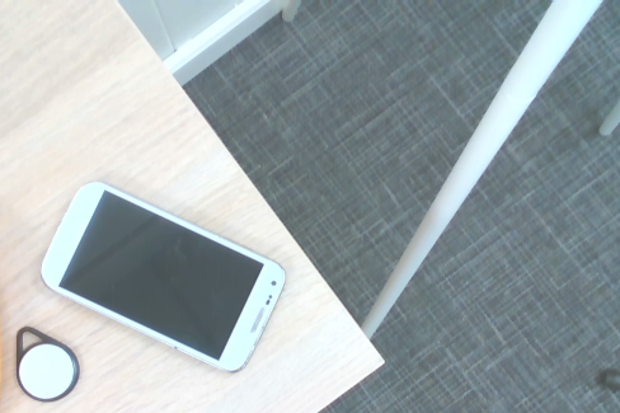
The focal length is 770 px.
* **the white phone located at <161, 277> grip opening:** 69 mm
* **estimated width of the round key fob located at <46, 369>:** 35 mm
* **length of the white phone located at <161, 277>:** 133 mm
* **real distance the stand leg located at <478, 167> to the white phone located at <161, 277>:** 270 mm
